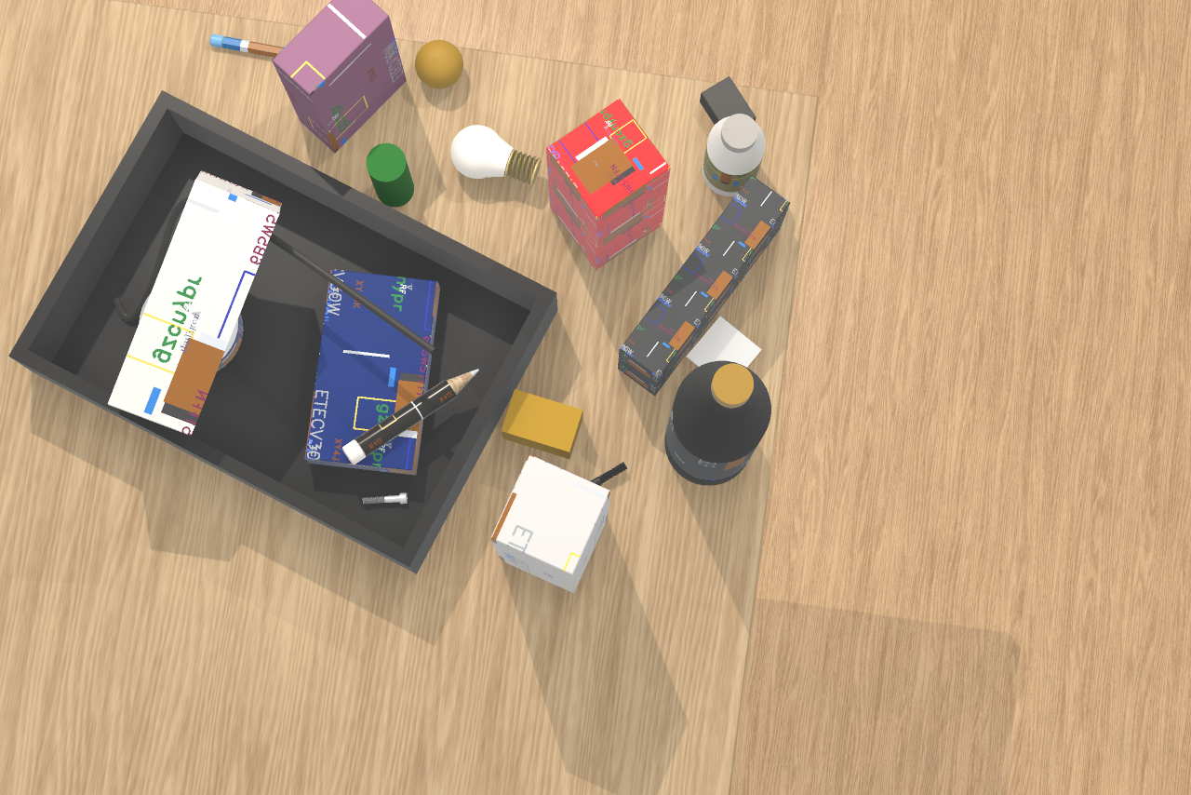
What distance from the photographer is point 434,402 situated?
175.2cm

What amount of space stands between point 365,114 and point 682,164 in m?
0.28

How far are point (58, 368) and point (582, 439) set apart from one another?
0.45 meters

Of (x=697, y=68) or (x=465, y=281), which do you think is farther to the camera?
(x=697, y=68)

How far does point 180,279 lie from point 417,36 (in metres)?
1.16

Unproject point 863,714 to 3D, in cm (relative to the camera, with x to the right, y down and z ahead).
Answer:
(33.6, 39.7, 259.7)

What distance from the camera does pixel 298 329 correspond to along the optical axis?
1.81 metres

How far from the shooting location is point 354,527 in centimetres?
170.8

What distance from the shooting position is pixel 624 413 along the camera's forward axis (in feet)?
5.91

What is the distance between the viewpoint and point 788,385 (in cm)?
266.4

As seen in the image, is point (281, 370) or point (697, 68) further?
point (697, 68)

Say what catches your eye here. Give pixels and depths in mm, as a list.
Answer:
- bolt (387, 499): 1776 mm
- bottle (716, 422): 1566 mm

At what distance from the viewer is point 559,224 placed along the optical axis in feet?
5.99

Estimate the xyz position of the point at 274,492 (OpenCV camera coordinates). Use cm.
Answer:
(-26.6, 7.9, 171.2)

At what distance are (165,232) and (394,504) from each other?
0.30 metres

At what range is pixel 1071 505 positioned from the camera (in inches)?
103.98

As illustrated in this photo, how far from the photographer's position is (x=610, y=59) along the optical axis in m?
2.73

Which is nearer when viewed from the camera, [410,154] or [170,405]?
[170,405]
